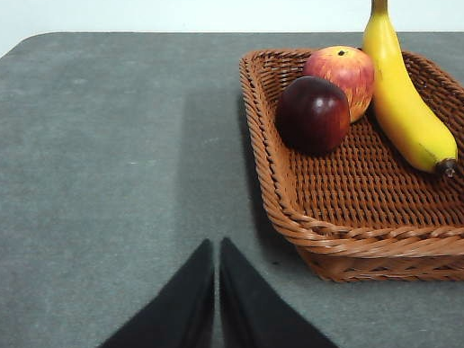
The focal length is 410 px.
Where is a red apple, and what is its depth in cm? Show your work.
Pixel: (342, 76)
Edge pixels: (321, 49), (370, 101)
Size in pixels = √((370 - 321)² + (101 - 49)²) = 71 px
Real size ≈ 6.7 cm
Distance = focal length × real size / size in pixels = 410 × 6.7 / 71 = 38.7 cm
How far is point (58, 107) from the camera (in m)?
0.455
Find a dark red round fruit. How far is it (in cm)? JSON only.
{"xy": [313, 114], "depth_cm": 33.2}
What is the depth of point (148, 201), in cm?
32.1
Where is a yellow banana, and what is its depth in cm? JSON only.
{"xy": [405, 102], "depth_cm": 36.2}
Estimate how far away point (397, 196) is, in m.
0.315
